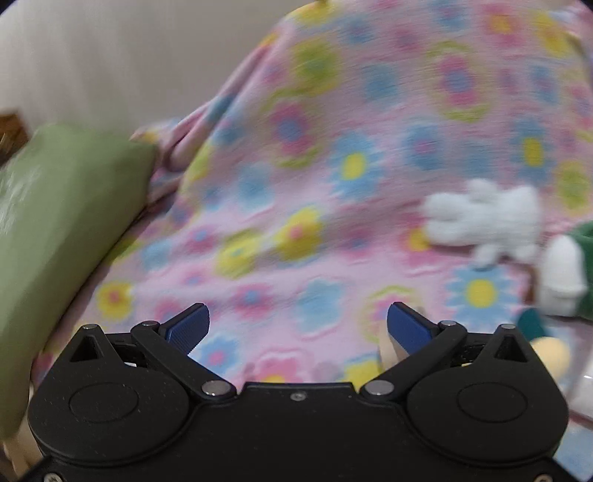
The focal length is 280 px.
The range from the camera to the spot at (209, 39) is 27 cm.
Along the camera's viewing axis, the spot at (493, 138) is 20 cm out.
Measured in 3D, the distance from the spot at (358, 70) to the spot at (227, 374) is 29 cm.
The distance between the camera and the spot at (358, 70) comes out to 22 cm.
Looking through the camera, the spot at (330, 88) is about 24 cm away.
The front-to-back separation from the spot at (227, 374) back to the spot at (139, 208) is 14 cm.
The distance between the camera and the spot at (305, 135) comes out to 26 cm.
